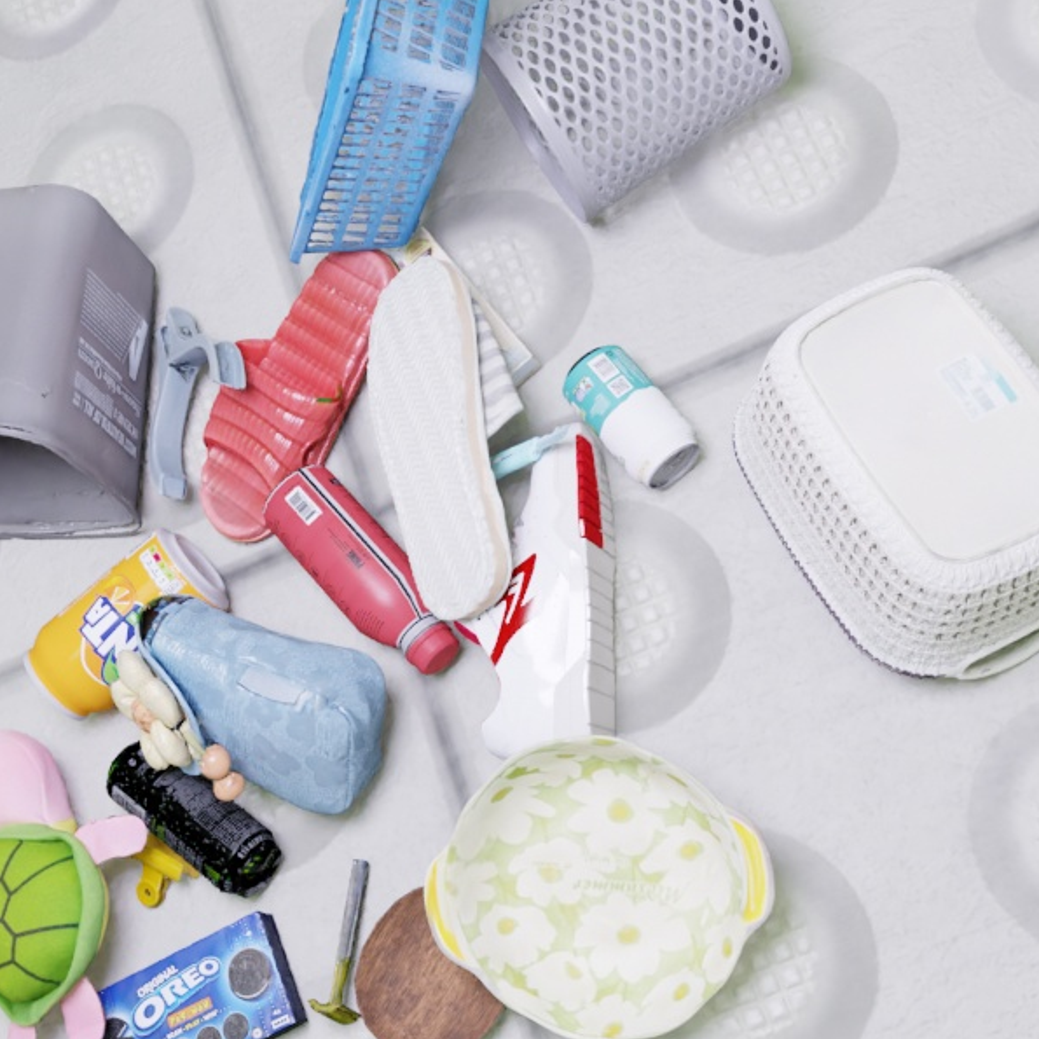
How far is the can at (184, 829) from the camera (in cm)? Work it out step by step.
Opposite edges: (116, 756), (270, 879)
Physical span across the line of sight: about 13.9 cm
Apparent span = sqrt((270 - 116)^2 + (879 - 756)^2) = 197 px
Focal length: about 1600 px
Depth = focal length * physical span / apparent span = 1600 * 13.9 / 197 = 112.9 cm
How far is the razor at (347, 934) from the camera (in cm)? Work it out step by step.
Opposite edges: (356, 859), (345, 1024)
Physical span across the line of sight: about 11.2 cm
Apparent span = sqrt((356 - 345)^2 + (1024 - 859)^2) = 165 px
Depth = focal length * physical span / apparent span = 1600 * 11.2 / 165 = 108.6 cm
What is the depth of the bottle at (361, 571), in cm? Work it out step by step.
Opposite edges: (284, 480), (448, 667)
Physical span across the line of sight: about 17.8 cm
Apparent span = sqrt((448 - 284)^2 + (667 - 480)^2) = 249 px
Depth = focal length * physical span / apparent span = 1600 * 17.8 / 249 = 114.4 cm
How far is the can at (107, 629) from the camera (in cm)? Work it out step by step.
Opposite edges: (48, 692), (206, 556)
Physical span across the line of sight: about 15.4 cm
Apparent span = sqrt((206 - 48)^2 + (692 - 556)^2) = 208 px
Depth = focal length * physical span / apparent span = 1600 * 15.4 / 208 = 118.5 cm
